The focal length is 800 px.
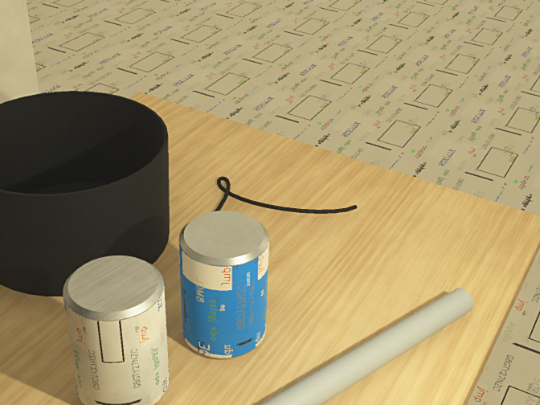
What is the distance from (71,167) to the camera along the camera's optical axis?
0.89m

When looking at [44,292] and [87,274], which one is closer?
[87,274]

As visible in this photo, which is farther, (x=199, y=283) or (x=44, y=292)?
(x=44, y=292)

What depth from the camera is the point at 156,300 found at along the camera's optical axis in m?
0.59

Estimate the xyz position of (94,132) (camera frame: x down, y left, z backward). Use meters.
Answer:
(-0.075, 0.190, -0.872)

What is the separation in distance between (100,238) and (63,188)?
0.628 ft

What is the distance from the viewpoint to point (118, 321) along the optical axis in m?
0.57

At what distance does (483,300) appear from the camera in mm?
764

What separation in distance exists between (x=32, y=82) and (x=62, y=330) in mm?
600

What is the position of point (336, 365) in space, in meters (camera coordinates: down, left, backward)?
(0.134, -0.054, -0.653)

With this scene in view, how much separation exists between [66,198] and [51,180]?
21.7 centimetres

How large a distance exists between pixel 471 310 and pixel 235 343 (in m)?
0.23

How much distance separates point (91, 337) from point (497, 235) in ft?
1.53

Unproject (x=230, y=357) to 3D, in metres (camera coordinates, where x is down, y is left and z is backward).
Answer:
(0.133, 0.034, -0.685)

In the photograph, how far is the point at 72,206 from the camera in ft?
2.28

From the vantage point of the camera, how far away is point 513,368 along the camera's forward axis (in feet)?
6.26

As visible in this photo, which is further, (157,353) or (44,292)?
(44,292)

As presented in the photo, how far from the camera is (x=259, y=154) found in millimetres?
978

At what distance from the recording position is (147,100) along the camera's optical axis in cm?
108.5

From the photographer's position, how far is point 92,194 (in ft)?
2.28

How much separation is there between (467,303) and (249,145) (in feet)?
1.23
